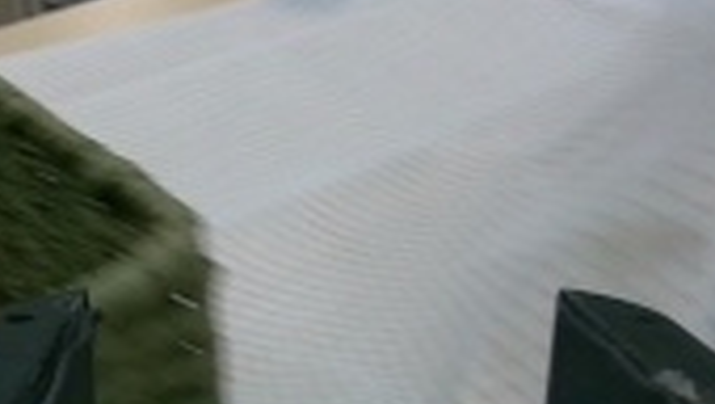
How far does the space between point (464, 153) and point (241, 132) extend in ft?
0.315

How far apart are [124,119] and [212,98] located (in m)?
0.044

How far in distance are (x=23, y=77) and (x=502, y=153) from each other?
229 millimetres

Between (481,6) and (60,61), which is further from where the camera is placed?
(481,6)

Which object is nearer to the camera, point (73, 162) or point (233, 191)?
point (73, 162)

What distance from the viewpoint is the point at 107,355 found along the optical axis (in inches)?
5.26

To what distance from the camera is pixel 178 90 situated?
0.434 meters

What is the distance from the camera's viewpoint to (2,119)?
185 mm

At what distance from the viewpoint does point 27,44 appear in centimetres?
46.8

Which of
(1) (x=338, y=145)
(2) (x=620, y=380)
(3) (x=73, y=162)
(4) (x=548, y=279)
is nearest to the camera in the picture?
(2) (x=620, y=380)

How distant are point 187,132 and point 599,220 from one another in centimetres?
17.4

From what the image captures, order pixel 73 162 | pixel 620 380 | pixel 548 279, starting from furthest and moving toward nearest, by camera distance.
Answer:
1. pixel 548 279
2. pixel 73 162
3. pixel 620 380

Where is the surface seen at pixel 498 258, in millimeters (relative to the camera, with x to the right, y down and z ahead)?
(50, 21, 336)

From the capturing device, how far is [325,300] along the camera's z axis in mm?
310

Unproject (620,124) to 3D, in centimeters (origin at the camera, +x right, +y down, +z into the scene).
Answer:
(11.4, -3.3, 42.4)

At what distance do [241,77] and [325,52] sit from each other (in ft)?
0.164

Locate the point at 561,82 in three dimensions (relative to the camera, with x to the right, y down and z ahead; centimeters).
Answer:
(9.6, -5.6, 45.8)

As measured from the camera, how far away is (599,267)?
0.334 m

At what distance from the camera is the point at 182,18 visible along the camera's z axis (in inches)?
19.81

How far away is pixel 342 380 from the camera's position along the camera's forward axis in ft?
0.916

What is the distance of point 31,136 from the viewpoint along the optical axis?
0.577 feet

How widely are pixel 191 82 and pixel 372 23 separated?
11.9cm

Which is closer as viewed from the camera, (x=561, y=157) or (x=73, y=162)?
(x=73, y=162)
